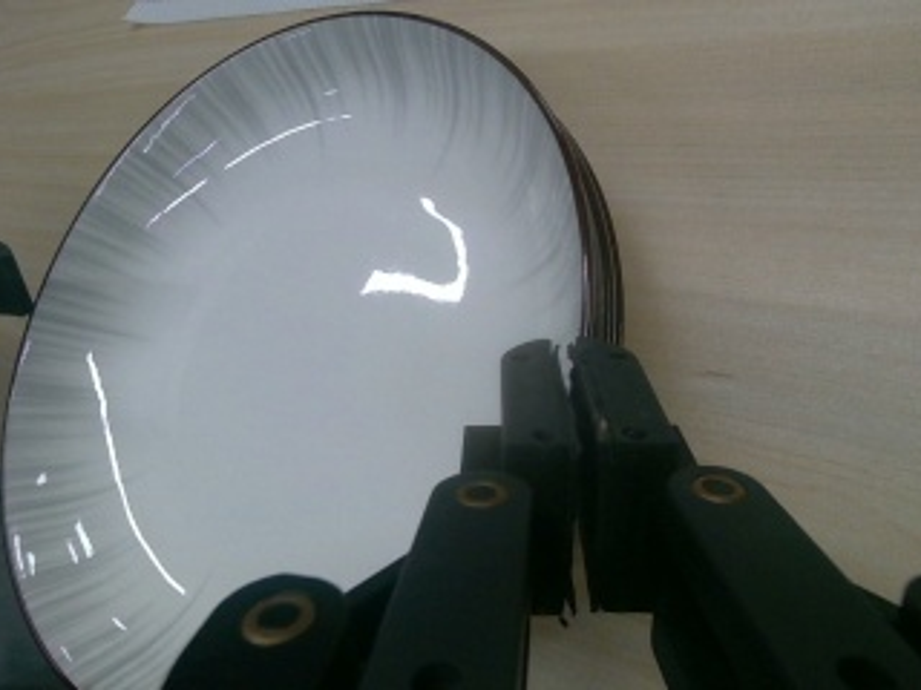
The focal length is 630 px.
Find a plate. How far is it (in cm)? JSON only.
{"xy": [338, 231], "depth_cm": 19.5}
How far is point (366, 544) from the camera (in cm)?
16.2
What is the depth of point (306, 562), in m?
0.167
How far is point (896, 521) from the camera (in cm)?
12.8
